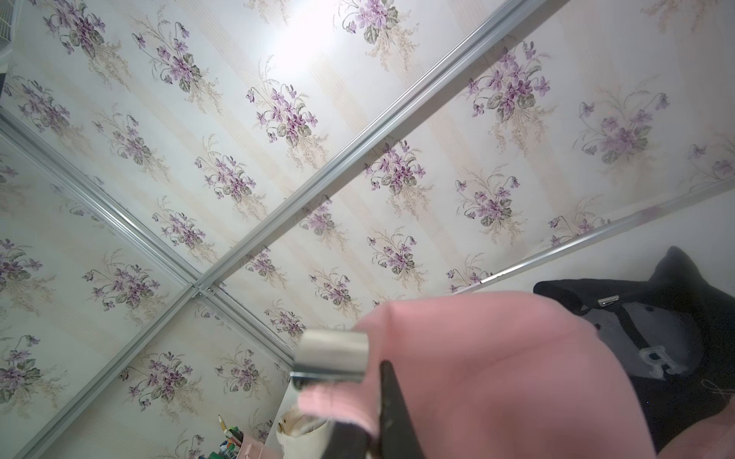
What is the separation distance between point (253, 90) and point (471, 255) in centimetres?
55.2

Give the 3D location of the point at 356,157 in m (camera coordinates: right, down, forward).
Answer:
(-0.025, -0.120, 0.470)

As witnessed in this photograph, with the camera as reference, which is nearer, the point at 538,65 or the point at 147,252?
the point at 538,65

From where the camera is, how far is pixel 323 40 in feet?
1.422

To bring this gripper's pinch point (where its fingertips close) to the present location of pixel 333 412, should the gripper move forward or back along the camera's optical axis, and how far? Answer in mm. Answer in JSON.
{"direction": "back", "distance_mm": 26}

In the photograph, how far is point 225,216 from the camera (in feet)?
2.138

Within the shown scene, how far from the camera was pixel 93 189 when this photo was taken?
641 mm

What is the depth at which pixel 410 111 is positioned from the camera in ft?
1.371

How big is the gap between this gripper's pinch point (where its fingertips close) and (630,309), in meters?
0.419

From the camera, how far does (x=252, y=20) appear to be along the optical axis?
0.435m

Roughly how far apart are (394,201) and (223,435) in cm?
71.8

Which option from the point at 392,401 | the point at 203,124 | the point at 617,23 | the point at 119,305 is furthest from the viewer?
the point at 119,305

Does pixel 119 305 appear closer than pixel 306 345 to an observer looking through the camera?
No

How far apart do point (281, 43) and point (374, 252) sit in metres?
0.434

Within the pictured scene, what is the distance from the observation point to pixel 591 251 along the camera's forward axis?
455 millimetres

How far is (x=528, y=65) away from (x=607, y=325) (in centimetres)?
36.7

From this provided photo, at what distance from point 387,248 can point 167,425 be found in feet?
2.110

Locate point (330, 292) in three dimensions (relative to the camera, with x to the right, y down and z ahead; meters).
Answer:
(-0.110, 0.168, 0.723)

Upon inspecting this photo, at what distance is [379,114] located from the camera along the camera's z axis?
0.476m

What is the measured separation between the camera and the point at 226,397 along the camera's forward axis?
71.0cm

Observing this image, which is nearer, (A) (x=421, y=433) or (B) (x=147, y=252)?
(A) (x=421, y=433)

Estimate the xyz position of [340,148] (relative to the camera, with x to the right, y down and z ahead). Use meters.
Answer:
(-0.060, -0.149, 0.521)

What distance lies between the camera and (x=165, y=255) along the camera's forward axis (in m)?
0.716

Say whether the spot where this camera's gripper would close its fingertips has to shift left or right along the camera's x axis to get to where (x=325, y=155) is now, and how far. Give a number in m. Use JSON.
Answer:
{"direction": "left", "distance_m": 0.091}

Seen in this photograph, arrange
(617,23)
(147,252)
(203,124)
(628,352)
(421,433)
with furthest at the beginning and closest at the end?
(147,252), (203,124), (617,23), (628,352), (421,433)

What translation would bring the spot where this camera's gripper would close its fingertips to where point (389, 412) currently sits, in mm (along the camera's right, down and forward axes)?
(5, -4, -26)

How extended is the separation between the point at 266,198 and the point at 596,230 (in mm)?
691
